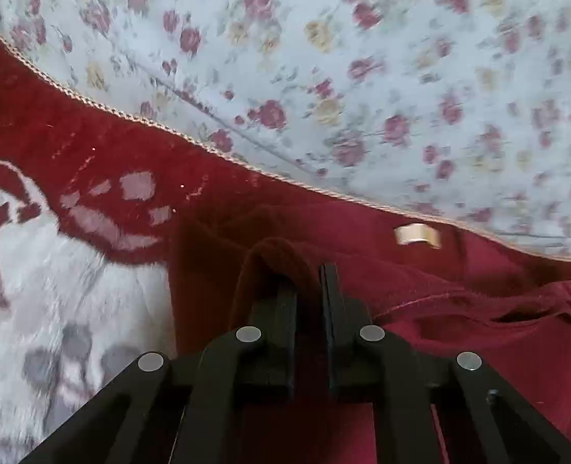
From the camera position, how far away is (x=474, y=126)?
252 mm

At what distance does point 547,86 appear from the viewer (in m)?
0.24

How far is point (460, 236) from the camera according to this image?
28.6 centimetres

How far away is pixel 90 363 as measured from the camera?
0.432 feet

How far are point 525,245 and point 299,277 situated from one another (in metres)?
0.38

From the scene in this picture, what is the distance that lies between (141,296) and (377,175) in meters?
0.22

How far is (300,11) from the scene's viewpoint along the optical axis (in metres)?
0.21

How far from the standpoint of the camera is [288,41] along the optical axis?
21.8 cm

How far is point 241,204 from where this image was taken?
0.24 metres

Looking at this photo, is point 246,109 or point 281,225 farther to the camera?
point 246,109

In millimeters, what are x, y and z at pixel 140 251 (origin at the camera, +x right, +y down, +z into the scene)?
(-91, 14, 183)

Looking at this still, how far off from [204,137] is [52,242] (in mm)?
159

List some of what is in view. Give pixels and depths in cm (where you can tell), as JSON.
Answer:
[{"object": "small beige label", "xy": [418, 233], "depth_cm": 26.6}, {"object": "dark red garment", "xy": [489, 340]}]

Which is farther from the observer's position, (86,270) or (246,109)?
(246,109)

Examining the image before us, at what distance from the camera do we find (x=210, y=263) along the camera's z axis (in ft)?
0.51

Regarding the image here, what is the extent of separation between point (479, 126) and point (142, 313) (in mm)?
318

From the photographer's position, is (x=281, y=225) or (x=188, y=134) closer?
(x=281, y=225)

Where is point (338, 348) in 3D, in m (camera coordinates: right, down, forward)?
(0.013, 0.031, 0.078)
